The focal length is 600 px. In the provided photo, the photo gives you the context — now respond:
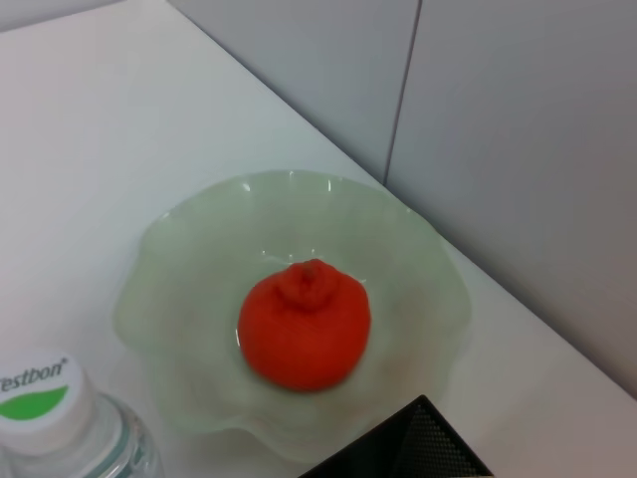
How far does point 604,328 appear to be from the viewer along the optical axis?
0.408 m

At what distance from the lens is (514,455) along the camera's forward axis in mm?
372

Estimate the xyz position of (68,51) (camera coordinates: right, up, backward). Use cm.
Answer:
(-26.7, 19.6, -63.3)

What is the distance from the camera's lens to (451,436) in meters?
0.264

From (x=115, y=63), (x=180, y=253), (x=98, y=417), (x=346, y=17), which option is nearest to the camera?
(x=98, y=417)

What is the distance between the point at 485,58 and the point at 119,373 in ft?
1.015

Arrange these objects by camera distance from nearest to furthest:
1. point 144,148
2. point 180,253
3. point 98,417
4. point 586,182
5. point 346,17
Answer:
point 98,417 < point 586,182 < point 180,253 < point 346,17 < point 144,148

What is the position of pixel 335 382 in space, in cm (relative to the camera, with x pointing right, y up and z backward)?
(0.7, -9.1, -38.4)

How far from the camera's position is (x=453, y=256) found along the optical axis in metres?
0.478

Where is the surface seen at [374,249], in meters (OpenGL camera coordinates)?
(0.037, -0.007, -0.443)

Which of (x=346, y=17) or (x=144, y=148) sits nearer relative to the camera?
(x=346, y=17)

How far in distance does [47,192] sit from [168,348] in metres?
0.208

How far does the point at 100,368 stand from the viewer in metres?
0.393

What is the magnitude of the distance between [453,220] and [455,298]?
0.319ft

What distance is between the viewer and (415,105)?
458mm

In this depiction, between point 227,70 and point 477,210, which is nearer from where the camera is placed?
point 477,210

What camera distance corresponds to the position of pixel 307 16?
1.696ft

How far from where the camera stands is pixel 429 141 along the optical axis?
1.525 feet

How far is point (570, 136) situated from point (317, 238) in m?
0.189

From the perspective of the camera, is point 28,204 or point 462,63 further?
point 28,204

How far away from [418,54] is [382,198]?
10.5 cm

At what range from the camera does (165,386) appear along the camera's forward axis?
1.206ft

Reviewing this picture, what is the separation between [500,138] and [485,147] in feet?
0.050
